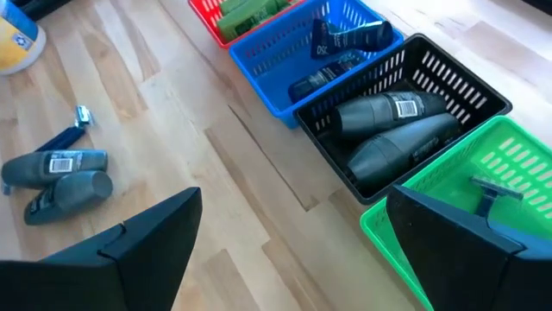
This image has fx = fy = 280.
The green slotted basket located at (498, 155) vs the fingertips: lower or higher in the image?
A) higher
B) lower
A
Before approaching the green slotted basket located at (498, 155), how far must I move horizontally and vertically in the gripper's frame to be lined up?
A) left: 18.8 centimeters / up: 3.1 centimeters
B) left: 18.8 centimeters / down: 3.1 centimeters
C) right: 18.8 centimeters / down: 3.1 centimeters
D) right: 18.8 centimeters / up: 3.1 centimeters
C
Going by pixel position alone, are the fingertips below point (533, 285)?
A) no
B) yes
A
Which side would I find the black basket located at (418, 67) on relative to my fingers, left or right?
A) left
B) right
B
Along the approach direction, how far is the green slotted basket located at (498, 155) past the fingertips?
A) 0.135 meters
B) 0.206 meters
A
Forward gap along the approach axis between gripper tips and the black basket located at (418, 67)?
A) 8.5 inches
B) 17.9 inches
A
